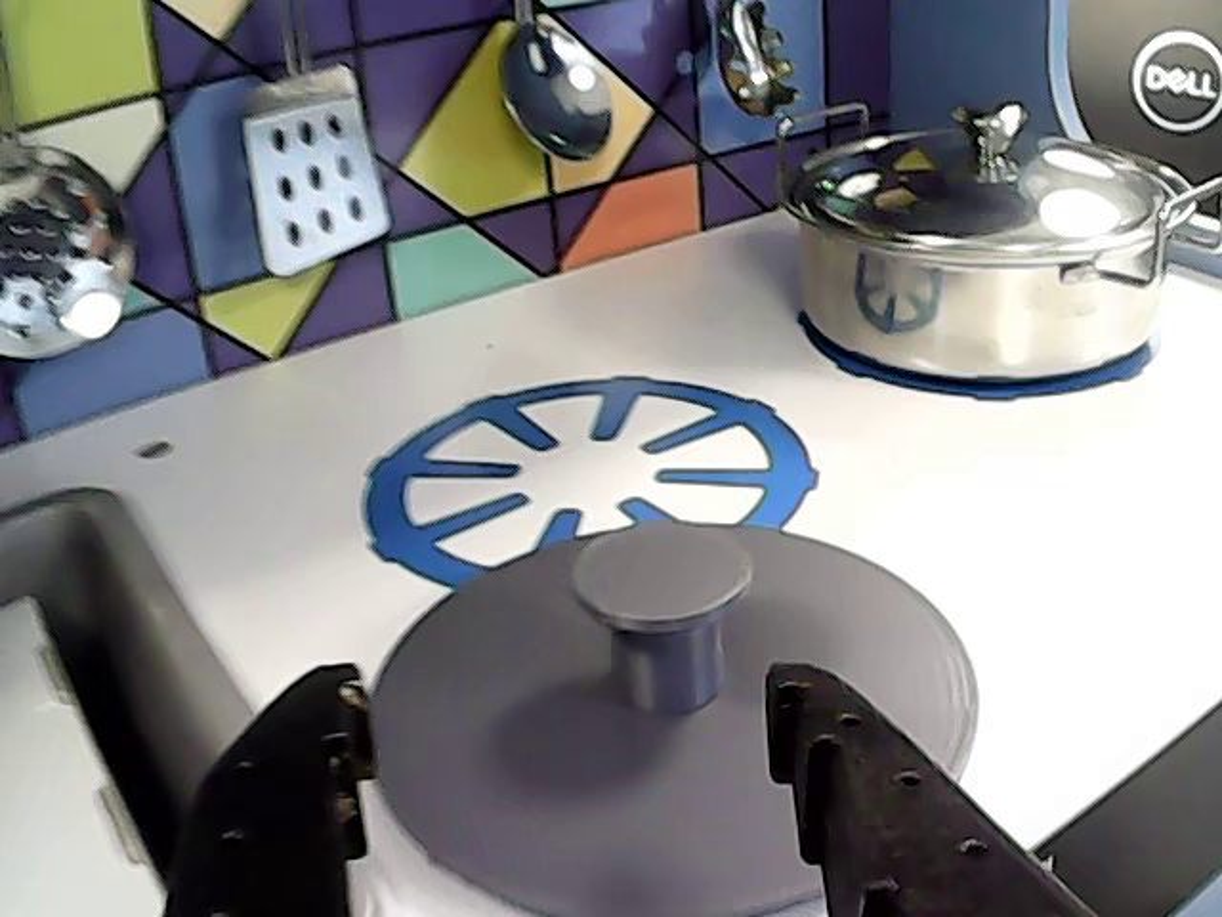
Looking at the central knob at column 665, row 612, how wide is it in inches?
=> 0.9 inches.
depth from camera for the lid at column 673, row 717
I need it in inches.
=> 7.5 inches.
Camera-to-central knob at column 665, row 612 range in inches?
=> 7.1 inches.
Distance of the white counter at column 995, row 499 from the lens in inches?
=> 10.0 inches.
